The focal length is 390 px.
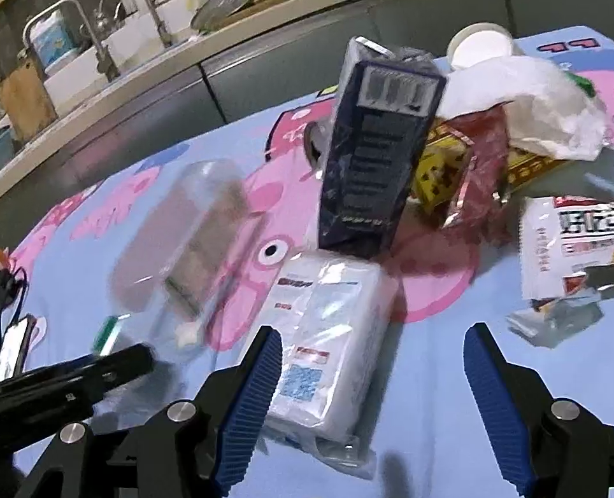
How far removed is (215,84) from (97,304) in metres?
0.58

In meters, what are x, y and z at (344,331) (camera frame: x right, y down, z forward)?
(0.017, 0.038, 0.179)

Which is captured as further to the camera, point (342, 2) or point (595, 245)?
point (342, 2)

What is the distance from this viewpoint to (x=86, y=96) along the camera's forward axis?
1148 mm

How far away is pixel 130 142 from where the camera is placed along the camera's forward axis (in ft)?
2.63

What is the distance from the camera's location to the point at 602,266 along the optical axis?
0.15 meters

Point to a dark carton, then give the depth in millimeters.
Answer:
(375, 161), 187 millimeters

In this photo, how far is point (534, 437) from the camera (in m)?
0.06

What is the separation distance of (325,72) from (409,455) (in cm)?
80.8

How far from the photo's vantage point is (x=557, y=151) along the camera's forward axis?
18.6cm

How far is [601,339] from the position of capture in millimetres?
144

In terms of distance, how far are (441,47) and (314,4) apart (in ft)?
1.06

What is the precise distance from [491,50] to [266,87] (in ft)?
2.11

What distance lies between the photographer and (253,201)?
1.163 ft

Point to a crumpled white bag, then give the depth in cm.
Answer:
(534, 110), 18.3 cm

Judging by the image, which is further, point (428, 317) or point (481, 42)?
point (481, 42)

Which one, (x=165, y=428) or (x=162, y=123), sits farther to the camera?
(x=162, y=123)

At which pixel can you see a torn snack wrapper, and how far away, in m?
[592, 243], 0.161 m

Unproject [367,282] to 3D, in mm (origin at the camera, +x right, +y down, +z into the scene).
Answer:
(30, 17, 193)

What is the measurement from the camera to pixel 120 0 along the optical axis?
1.08 meters
